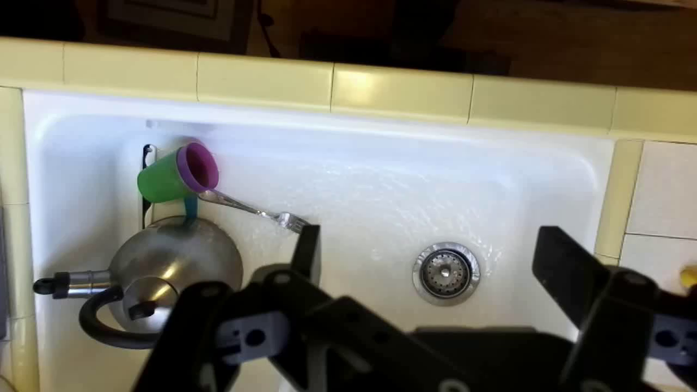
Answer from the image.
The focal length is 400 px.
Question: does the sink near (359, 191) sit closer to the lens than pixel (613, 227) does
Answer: No.

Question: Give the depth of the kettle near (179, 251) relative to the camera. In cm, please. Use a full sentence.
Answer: From the lens, the kettle near (179, 251) is about 58.6 cm away.

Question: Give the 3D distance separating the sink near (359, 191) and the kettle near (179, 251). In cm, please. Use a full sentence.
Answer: The actual distance between the sink near (359, 191) and the kettle near (179, 251) is close to 28.8 cm.

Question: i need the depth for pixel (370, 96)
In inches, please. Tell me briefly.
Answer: The distance from the camera to pixel (370, 96) is 17.9 in.

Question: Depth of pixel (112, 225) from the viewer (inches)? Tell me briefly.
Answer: Pixel (112, 225) has a depth from the camera of 25.3 in.

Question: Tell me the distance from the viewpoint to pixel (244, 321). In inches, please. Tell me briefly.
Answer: Along the camera's viewing axis, pixel (244, 321) is 4.4 in out.

